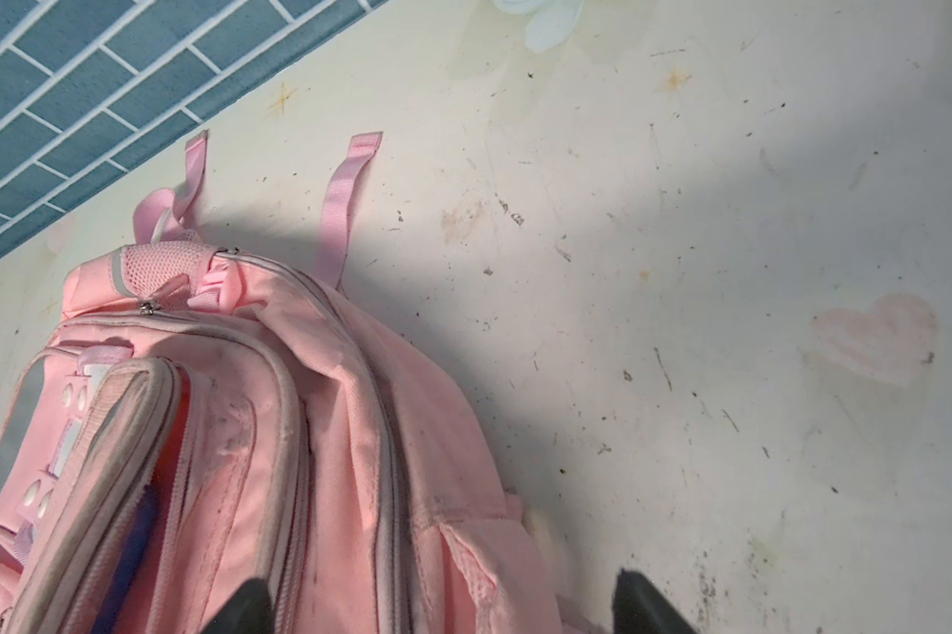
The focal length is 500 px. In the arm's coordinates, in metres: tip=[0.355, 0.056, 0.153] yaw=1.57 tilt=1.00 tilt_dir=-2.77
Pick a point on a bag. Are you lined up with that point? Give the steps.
Bag: pixel (231, 437)
Spot straight below the gripper: (600, 581)
Error right in the picture: about -0.116 m
Error up in the picture: about 0.050 m
Picture right, in the arm's axes = (cos(yaw), sin(yaw)) = (cos(1.57), sin(1.57)) = (0.001, 1.000)
Picture up, in the arm's axes = (-sin(yaw), cos(yaw)) = (-1.000, 0.001)
Move = error right * picture right + error up * picture up = -0.116 * (0.001, 1.000) + 0.050 * (-1.000, 0.001) = (-0.050, -0.116) m
New position = tip + move = (0.355, 0.056) + (-0.050, -0.116) = (0.305, -0.060) m
Distance to move = sqrt((-0.050)^2 + (-0.116)^2) = 0.126 m
Lined up (within 0.02 m)? 0.126 >= 0.02, so no
